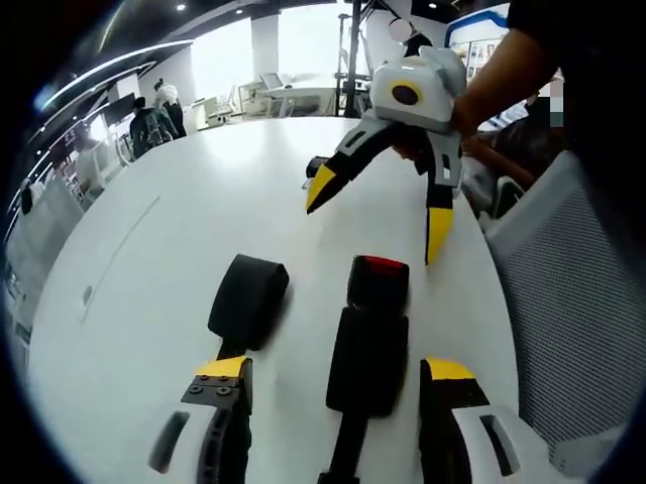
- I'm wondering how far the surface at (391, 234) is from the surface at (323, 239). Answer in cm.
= 7.6
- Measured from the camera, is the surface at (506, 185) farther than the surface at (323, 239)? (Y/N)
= Y
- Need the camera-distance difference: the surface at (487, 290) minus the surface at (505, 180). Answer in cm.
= -41.4
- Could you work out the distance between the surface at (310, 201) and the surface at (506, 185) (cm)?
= 84.3
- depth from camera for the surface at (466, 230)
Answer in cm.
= 24.2
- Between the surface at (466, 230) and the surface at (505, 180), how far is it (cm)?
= 67.3
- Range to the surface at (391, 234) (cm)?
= 23.3
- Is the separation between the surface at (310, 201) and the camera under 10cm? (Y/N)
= N
